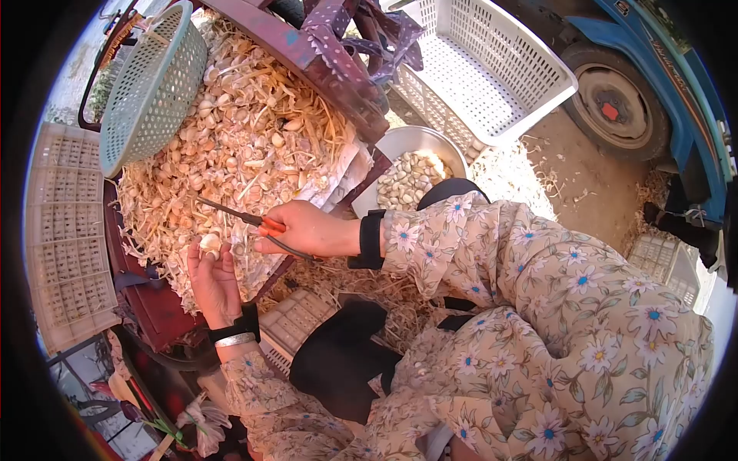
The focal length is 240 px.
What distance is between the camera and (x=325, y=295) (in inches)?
29.67

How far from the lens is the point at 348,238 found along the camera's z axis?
0.829 ft

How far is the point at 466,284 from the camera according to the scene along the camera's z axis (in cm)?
23.6

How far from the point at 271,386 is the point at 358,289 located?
0.505 meters

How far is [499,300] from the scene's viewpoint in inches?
9.29

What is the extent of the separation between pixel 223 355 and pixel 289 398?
0.363ft

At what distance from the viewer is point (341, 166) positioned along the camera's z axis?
12.83 inches

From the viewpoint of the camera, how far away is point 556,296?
131mm

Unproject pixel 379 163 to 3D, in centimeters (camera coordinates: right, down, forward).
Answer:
(-0.6, -11.3, 36.3)

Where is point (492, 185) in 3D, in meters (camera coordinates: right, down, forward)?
(0.336, -0.152, 0.658)

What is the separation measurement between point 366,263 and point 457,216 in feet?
0.380

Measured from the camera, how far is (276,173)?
0.361 metres

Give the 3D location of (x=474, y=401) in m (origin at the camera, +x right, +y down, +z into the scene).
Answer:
(0.062, 0.113, 0.122)

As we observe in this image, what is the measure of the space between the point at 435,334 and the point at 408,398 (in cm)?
13.5

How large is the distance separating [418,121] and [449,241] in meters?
0.637

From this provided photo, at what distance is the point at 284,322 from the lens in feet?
1.890

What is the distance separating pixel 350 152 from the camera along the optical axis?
0.309 metres

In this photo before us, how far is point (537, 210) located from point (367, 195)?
1.840ft
